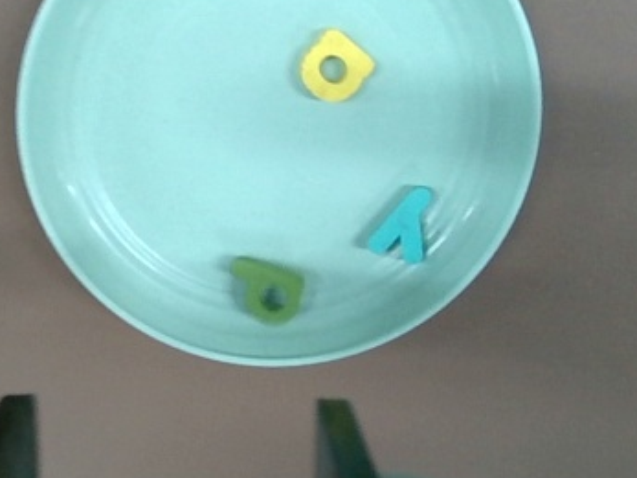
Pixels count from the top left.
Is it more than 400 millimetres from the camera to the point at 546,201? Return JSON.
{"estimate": false}
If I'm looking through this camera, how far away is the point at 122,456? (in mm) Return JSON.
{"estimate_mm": 344}
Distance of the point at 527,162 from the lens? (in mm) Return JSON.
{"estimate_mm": 285}
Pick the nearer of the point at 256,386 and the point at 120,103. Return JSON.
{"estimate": "point at 120,103"}
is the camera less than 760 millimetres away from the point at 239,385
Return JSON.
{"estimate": true}
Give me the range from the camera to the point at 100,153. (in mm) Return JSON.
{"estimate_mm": 279}
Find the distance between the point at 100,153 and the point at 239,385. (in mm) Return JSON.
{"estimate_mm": 128}
